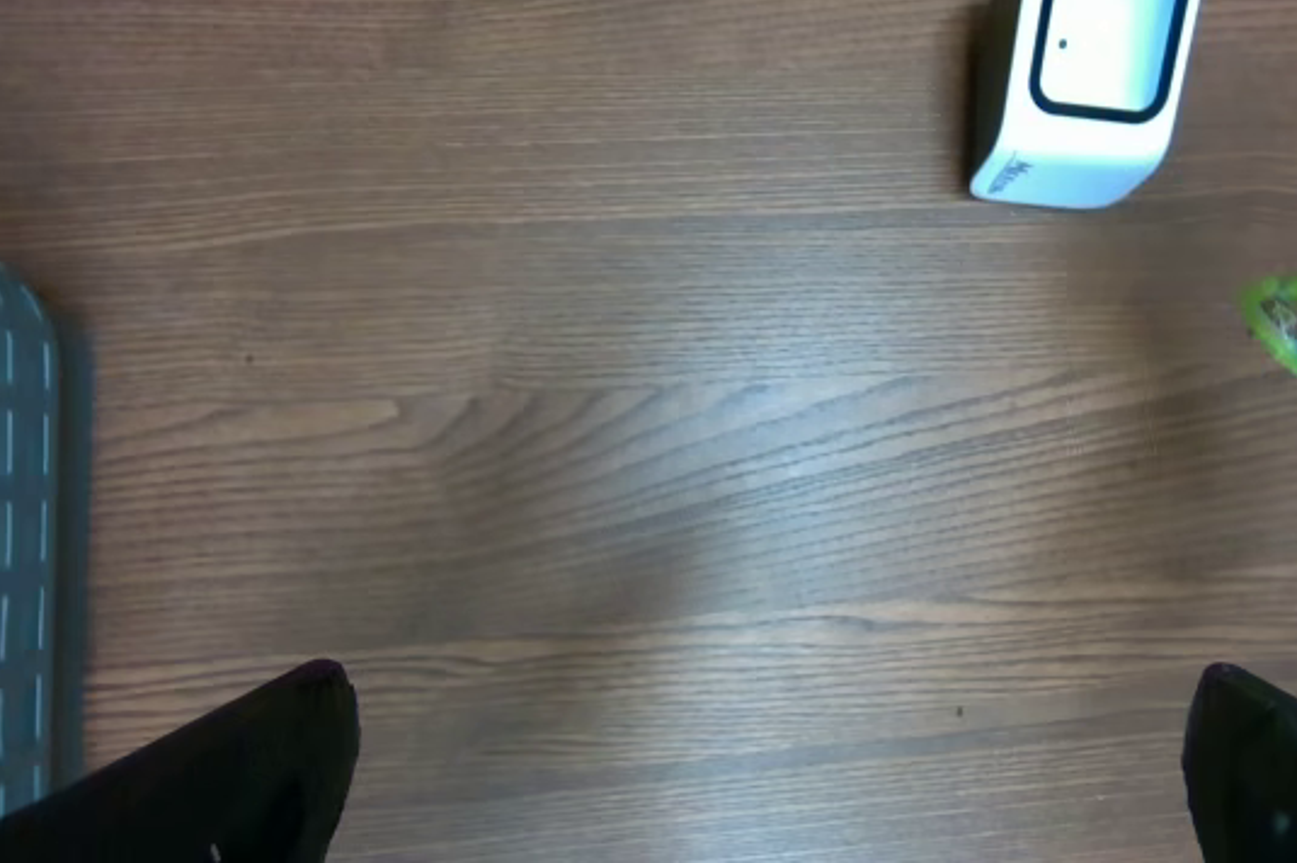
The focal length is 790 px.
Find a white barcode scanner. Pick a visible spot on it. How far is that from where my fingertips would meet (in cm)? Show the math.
Where the fingertips would meet: pixel (752, 708), depth: about 9.5 cm
White barcode scanner: pixel (1082, 66), depth: about 37.7 cm
Ahead = object depth - fingertip depth = 37.7 - 9.5 = 28.2 cm
Right of the fingertips: about 15.6 cm
Down from the fingertips: about -20.9 cm
Straight-line distance = sqrt(ahead^2 + right^2 + down^2) = sqrt(28.2^2 + 15.6^2 + (-20.9)^2) = 38.4 cm
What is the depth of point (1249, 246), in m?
0.46
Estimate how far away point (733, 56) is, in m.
0.43
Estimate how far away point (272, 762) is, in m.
0.08
